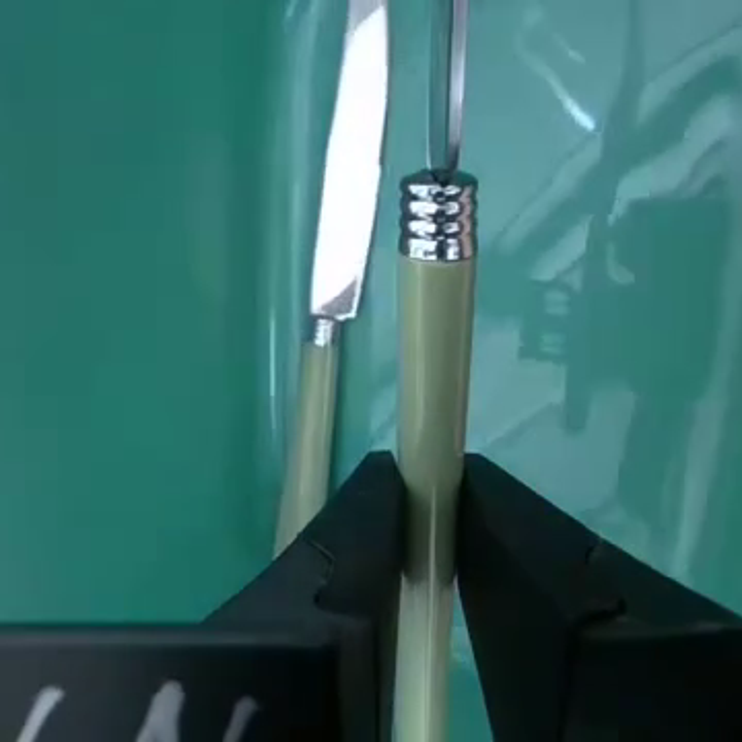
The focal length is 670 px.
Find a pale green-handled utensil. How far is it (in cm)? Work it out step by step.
Location: (351, 167)
Opposite edges: (314, 274), (363, 280)
Apparent size = √((363 − 314)² + (280 − 274)²) = 49 px
Real size ≈ 1.6 cm
Depth = focal length × real size / apparent size = 670 × 1.6 / 49 = 21.9 cm
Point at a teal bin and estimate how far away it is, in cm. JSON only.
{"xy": [714, 141], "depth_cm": 17.4}
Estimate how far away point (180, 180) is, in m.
0.19
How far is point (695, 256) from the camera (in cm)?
18.0
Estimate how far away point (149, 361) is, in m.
0.20
